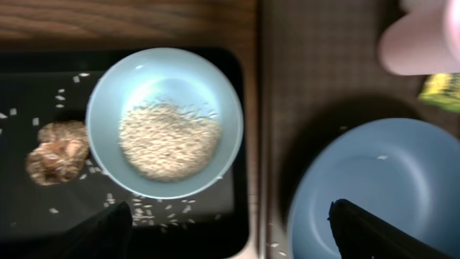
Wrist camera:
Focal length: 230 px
[request] left or right of the jaws: the bowl seen at column 162, row 75
[reply] Left.
[request] Please say distance from gripper finger tip until the pinkish-white plastic cup seen at column 419, row 50. Report lengths in mm. No need to be exact.
[reply] approx 221 mm
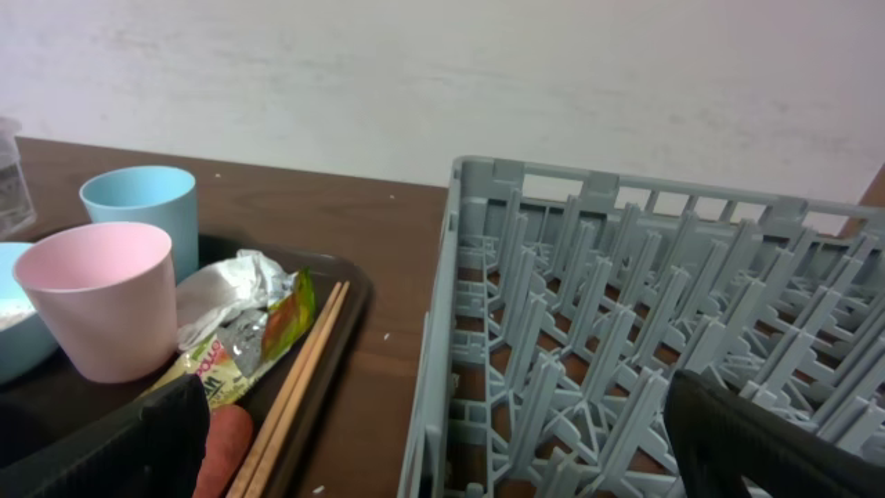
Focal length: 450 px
[request] left or right of the jaws: the light-blue cup seen at column 145, row 194
[reply] Left.
[request] Please say distance from gripper finger tip until the pink cup seen at column 93, row 274. Report lengths in mm. No need to be exact.
[reply] approx 298 mm
